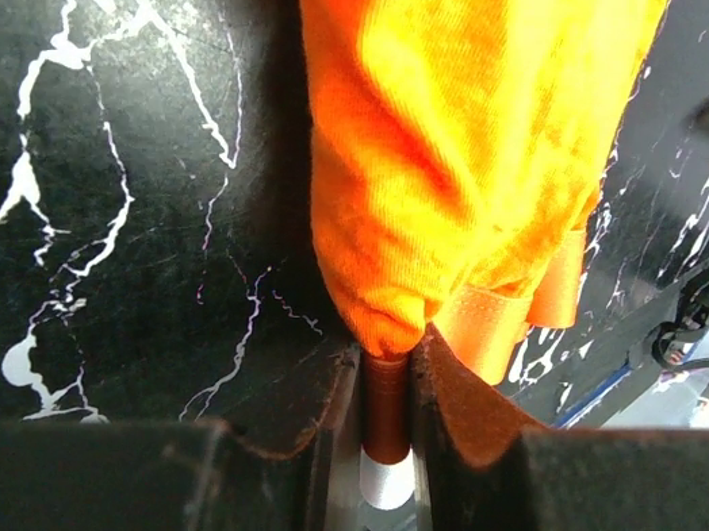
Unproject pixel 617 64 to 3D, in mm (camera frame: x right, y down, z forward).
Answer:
(51, -39, 109)

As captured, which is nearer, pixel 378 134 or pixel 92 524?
pixel 92 524

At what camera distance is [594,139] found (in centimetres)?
11.6

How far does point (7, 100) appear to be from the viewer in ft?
0.256

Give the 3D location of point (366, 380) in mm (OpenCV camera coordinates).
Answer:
(3, 23, 116)

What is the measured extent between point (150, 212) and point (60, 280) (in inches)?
0.68

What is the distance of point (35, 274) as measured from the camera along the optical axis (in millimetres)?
93

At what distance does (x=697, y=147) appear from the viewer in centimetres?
25.6

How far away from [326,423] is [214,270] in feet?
0.156

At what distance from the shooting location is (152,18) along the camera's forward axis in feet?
0.274

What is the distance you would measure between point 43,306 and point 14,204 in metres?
0.019

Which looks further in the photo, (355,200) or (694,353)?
(694,353)

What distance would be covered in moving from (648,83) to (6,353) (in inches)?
7.81

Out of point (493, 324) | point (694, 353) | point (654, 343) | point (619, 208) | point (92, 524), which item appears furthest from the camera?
point (694, 353)

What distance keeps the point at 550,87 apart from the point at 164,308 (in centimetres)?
8.2

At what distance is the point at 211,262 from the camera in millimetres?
113

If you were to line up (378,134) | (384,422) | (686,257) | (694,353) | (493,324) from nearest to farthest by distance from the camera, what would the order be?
(378,134)
(384,422)
(493,324)
(686,257)
(694,353)

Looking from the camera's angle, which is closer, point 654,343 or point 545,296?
point 545,296

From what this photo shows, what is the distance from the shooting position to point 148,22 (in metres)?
0.084

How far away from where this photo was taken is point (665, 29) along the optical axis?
180mm

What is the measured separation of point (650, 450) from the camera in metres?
0.032

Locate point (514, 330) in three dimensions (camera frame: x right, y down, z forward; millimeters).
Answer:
(43, 17, 153)
